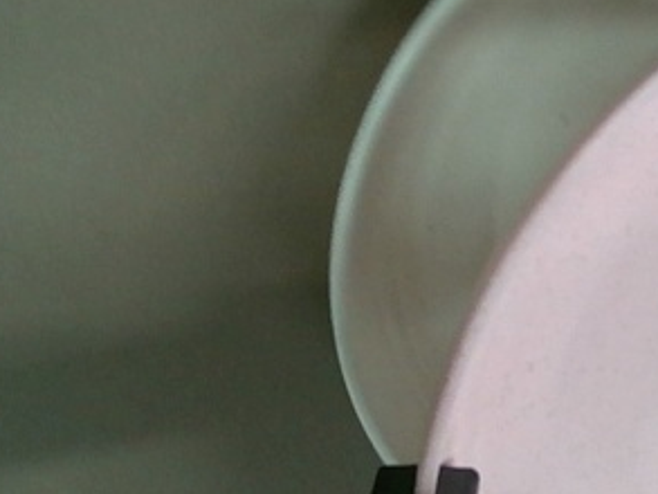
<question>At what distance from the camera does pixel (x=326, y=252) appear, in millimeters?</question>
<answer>About 214 mm.</answer>
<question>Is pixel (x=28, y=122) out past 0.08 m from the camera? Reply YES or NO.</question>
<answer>YES.</answer>
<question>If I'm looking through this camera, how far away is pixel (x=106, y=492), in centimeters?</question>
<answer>About 23.0 cm.</answer>
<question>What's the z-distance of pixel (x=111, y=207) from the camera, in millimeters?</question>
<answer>About 204 mm.</answer>
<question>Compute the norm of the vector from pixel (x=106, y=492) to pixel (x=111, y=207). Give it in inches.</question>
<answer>About 2.9 in.</answer>
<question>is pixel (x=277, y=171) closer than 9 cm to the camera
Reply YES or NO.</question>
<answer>NO.</answer>
